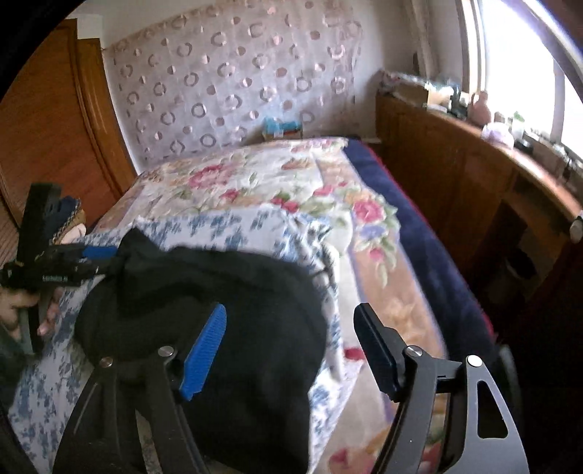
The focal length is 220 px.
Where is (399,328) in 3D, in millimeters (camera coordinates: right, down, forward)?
(236, 171, 426)

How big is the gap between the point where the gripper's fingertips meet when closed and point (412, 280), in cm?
49.0

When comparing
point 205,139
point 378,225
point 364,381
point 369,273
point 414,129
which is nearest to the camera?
point 364,381

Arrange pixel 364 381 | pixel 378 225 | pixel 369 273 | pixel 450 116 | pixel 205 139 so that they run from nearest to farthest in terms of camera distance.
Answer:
pixel 364 381, pixel 369 273, pixel 378 225, pixel 450 116, pixel 205 139

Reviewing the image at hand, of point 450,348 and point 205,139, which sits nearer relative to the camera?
point 450,348

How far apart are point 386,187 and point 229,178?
0.706 metres

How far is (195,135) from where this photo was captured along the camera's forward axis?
1744mm

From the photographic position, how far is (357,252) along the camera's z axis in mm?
593

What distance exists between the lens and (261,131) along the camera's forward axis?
1.814m

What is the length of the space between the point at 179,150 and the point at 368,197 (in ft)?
6.067

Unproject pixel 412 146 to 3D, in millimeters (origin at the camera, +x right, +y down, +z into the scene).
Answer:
(844, -710, 1269)

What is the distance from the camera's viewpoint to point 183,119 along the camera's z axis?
161.3cm

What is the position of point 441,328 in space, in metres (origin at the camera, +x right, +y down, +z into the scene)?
(0.344, 0.179, 0.407)

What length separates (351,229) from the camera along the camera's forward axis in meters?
0.653

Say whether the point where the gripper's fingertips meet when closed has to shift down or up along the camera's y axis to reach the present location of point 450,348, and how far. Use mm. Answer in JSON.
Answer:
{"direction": "down", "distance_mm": 182}

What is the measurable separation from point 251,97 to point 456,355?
2069 millimetres

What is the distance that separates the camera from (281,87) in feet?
5.039

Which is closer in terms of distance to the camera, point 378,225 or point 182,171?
point 378,225

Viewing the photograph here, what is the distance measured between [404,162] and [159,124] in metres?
2.116

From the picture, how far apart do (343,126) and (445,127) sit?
3.457ft

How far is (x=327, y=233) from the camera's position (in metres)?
0.639

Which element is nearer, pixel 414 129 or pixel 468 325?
pixel 468 325

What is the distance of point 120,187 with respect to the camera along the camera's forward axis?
1.111 m

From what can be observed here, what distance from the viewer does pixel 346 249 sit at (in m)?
0.604

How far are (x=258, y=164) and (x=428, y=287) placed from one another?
0.945 metres

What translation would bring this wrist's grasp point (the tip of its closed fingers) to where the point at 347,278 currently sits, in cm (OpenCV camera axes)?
(13.8, 3.4, 40.5)

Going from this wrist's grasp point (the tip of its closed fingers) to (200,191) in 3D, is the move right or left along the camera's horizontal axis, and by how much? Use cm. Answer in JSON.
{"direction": "left", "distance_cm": 41.1}
